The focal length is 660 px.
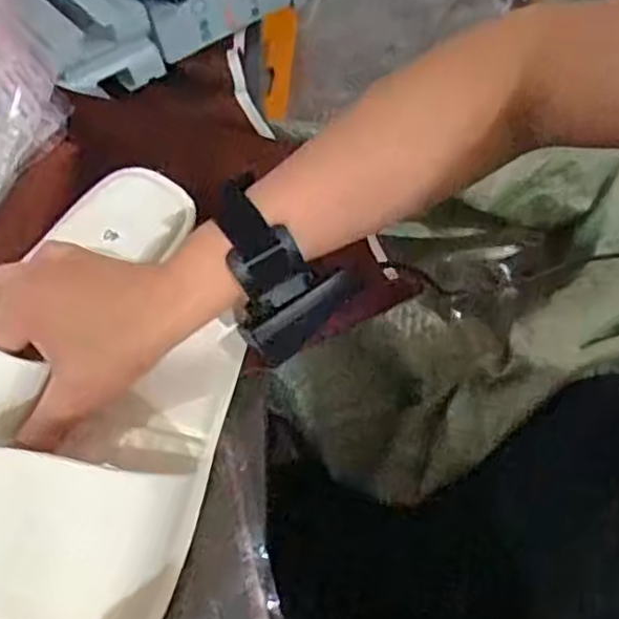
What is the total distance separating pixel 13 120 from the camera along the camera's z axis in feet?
1.388

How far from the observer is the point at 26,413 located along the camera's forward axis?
1.204 feet

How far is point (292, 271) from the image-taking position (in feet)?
1.188

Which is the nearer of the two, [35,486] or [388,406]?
[35,486]

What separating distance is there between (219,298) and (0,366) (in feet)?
0.378

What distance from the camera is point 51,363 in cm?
36.0

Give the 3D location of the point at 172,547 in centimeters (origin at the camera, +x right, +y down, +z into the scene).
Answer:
(-6.7, 12.1, 34.7)

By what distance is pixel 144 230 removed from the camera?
430 millimetres

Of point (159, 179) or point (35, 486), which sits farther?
point (159, 179)

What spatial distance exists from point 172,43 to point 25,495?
38.8cm

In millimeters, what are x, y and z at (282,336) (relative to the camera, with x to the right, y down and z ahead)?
(-14, 16, 396)

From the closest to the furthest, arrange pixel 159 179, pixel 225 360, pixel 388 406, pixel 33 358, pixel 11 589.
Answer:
pixel 11 589
pixel 33 358
pixel 225 360
pixel 159 179
pixel 388 406

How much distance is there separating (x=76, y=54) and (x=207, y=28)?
4.63 inches

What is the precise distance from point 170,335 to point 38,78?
0.630 ft

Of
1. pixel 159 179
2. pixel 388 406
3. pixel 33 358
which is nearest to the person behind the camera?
pixel 33 358

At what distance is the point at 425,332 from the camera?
0.853m

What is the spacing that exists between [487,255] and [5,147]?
2.057 ft

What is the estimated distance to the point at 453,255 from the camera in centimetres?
88.3

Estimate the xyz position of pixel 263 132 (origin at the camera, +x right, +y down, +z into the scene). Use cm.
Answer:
(-3.2, -13.7, 52.1)

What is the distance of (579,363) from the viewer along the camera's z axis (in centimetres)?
54.9

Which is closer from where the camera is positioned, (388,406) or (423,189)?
(423,189)

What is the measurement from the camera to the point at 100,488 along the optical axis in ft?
1.099

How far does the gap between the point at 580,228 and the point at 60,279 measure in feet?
2.042
